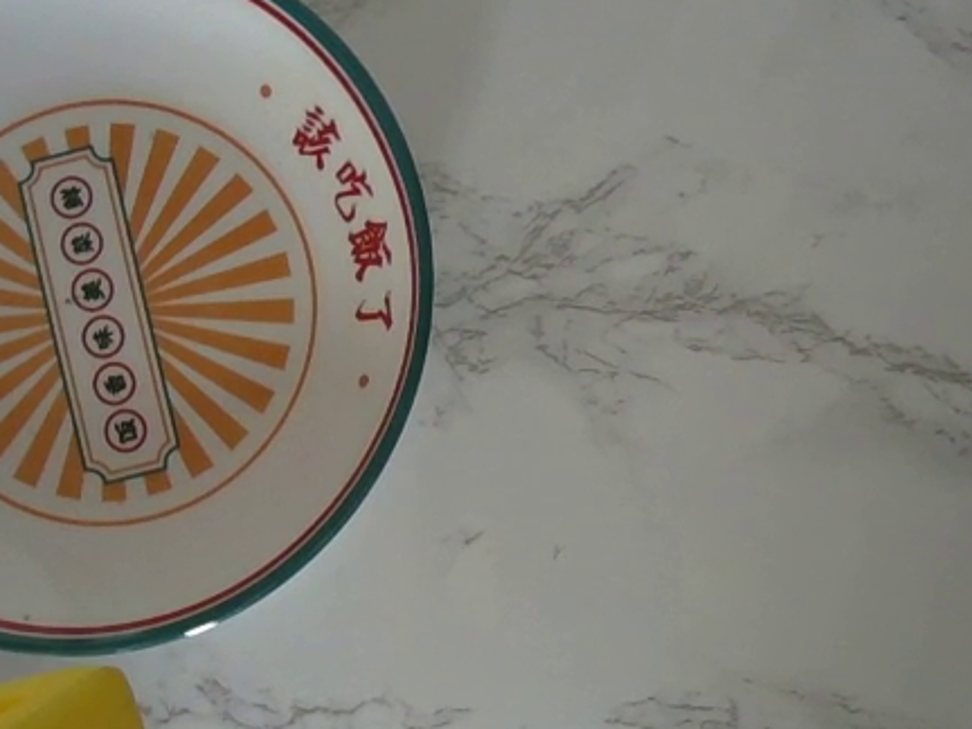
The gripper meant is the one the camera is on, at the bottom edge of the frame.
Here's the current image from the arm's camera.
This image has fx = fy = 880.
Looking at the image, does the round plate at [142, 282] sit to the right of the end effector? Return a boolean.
False
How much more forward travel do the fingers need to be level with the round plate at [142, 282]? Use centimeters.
Roughly 17.8cm ahead of the tips.
